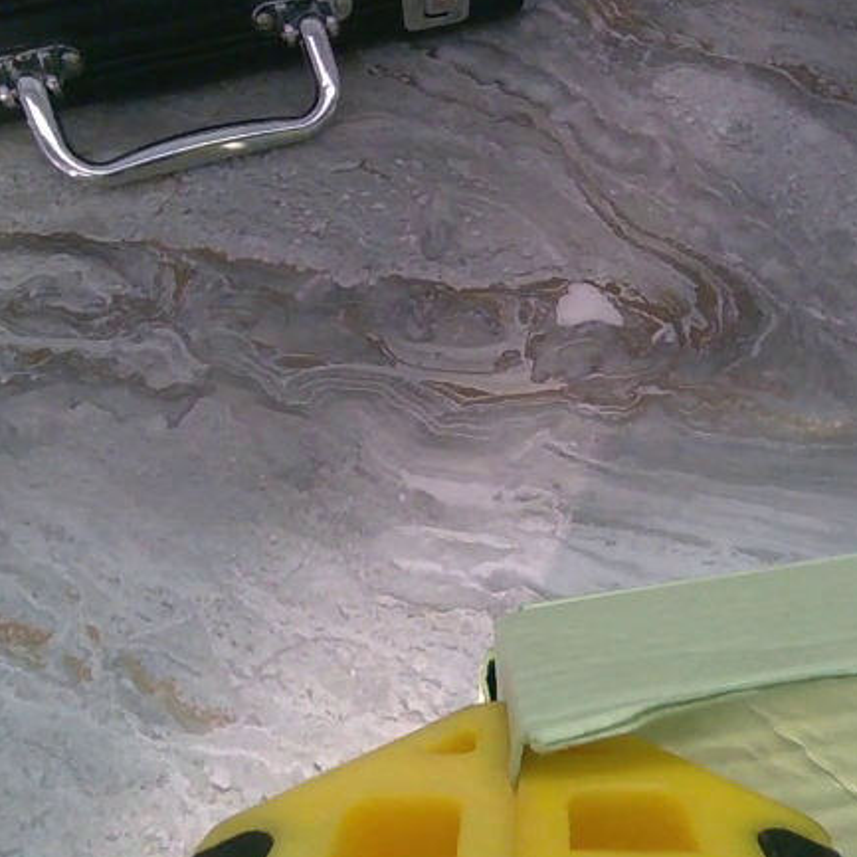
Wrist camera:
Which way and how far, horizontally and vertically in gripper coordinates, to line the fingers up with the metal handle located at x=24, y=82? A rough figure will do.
Left 6 inches, up 3 inches
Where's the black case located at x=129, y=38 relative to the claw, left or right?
Left
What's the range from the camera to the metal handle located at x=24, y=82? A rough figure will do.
10 inches
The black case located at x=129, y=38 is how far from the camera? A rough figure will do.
10 inches
